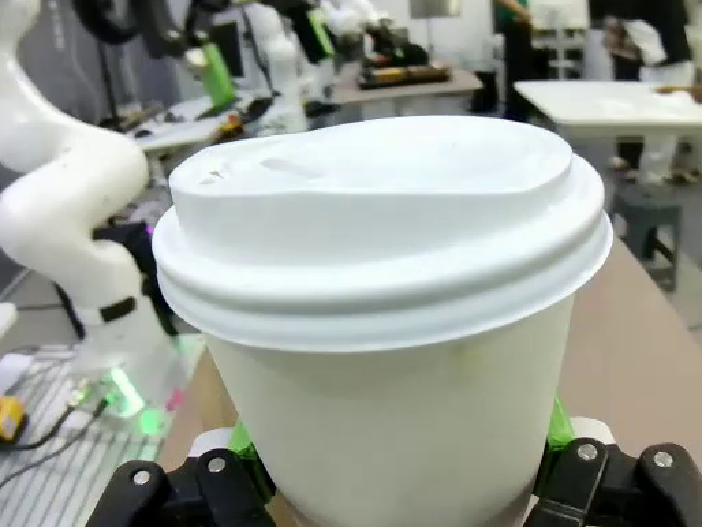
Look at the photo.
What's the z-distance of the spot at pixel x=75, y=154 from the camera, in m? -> 0.585 m.
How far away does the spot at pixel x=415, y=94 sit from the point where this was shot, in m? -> 1.799 m.
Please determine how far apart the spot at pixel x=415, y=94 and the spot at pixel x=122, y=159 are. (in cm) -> 138.7 cm.
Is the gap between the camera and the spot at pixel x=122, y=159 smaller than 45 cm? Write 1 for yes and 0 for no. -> 0
